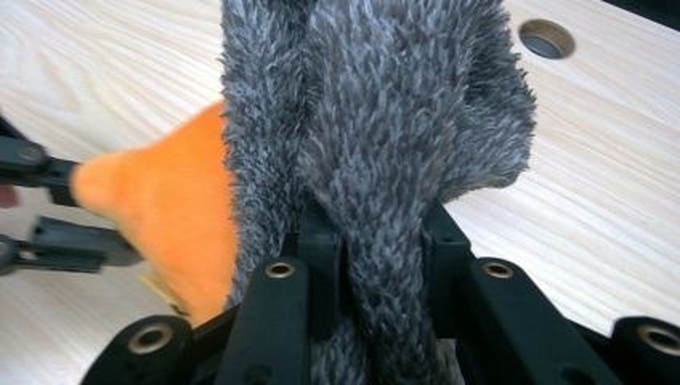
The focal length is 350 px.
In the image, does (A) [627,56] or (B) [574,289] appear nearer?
(B) [574,289]

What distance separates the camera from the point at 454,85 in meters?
0.076

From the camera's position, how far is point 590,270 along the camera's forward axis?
0.699ft

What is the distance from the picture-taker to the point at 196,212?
99 millimetres

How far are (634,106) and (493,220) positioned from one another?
6.65 inches

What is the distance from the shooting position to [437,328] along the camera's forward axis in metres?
0.076

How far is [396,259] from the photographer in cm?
7.2

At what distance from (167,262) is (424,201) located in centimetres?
7.8

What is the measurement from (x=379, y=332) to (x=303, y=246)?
0.079 ft

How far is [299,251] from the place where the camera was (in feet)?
0.241

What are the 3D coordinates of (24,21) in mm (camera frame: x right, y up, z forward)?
(-247, 134, 273)

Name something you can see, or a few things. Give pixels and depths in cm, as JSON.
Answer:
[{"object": "grey cover", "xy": [385, 105], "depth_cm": 7.2}, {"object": "orange plush", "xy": [169, 209], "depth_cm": 10.9}]

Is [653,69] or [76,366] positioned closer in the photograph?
[76,366]

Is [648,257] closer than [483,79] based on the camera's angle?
No

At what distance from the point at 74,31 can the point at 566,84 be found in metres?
0.395

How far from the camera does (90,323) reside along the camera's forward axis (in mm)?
183

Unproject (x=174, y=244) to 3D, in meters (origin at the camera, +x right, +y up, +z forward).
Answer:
(-0.049, -0.015, 0.102)

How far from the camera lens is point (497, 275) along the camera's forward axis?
69mm
